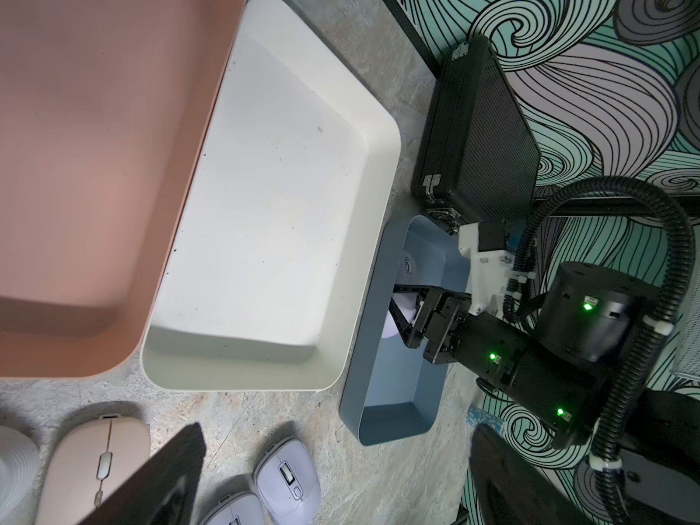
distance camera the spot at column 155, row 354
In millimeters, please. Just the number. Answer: 212
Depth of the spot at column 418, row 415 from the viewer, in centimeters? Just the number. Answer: 45.9
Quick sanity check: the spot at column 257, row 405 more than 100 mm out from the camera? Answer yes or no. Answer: Yes.
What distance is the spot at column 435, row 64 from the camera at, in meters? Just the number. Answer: 0.430
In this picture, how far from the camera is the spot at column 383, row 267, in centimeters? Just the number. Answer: 36.5
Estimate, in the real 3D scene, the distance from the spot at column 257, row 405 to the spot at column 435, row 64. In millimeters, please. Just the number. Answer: 473
